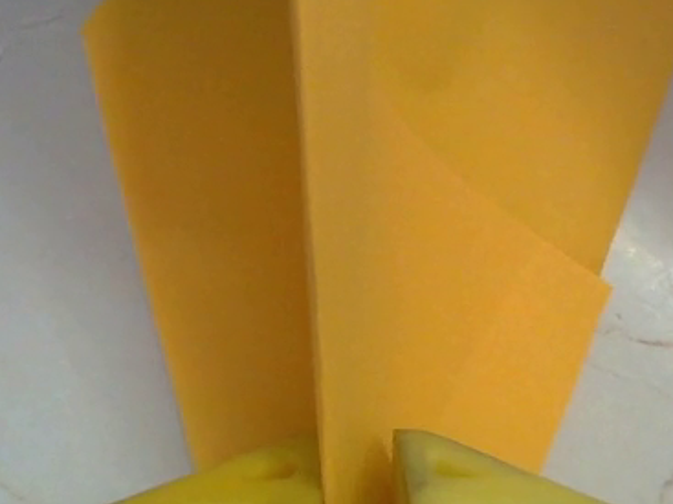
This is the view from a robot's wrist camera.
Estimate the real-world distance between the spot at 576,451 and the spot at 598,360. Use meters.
0.015 meters
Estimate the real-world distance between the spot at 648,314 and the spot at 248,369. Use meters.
0.065 meters
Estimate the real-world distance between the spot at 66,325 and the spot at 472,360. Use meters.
0.063 meters
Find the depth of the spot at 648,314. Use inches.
4.6 inches
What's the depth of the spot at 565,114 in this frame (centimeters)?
12.4 centimeters
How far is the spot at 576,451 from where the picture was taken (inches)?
4.3 inches
